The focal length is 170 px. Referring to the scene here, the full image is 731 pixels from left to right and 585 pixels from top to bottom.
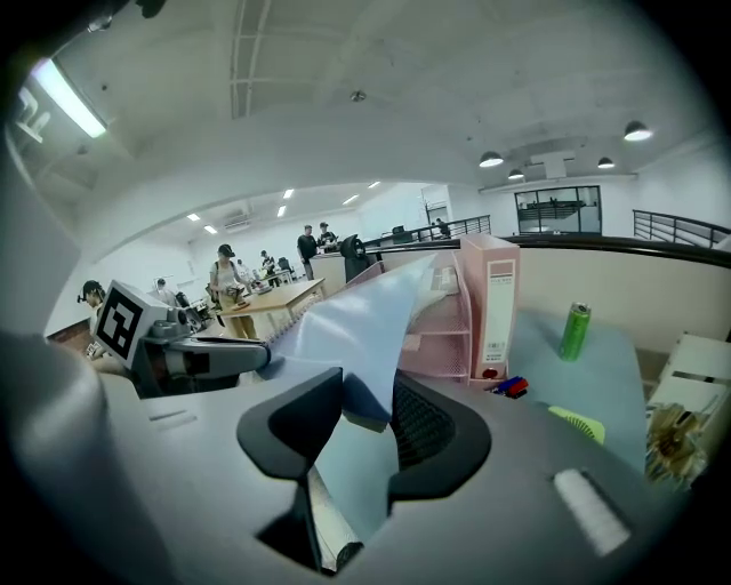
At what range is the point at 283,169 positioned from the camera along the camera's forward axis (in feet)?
6.913

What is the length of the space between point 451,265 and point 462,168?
17.603 ft

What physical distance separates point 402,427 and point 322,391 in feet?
0.162

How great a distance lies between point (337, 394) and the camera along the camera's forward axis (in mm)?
94

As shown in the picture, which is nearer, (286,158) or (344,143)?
(286,158)

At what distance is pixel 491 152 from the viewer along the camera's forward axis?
7.842 feet

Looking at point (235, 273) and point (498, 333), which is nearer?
point (498, 333)

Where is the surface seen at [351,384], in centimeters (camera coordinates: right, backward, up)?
(-1.0, -10.0, -6.2)

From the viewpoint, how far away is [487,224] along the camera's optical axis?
17.541 ft

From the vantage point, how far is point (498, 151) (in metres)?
3.091

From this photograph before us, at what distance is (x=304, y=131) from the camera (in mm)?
2017

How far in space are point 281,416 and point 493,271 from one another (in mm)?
285

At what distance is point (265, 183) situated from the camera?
6.717ft

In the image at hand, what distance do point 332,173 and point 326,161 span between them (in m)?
0.218

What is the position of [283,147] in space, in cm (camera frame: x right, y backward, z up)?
(-123.0, -197.7, 206.4)

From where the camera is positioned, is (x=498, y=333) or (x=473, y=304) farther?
(x=473, y=304)

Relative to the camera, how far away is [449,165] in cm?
366.9

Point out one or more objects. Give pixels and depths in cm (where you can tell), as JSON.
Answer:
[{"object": "pink box file", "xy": [491, 299], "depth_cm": 23.3}, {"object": "green can", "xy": [576, 330]}, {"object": "green fan", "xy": [576, 425]}, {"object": "pink organizer", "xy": [441, 315]}]
